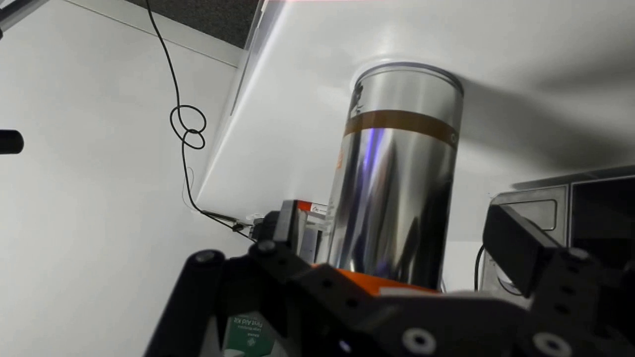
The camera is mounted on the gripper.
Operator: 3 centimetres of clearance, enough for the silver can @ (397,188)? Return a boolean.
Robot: false
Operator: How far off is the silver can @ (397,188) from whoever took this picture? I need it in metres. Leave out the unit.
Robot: 0.183
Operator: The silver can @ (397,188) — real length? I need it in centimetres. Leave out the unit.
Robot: 12.5
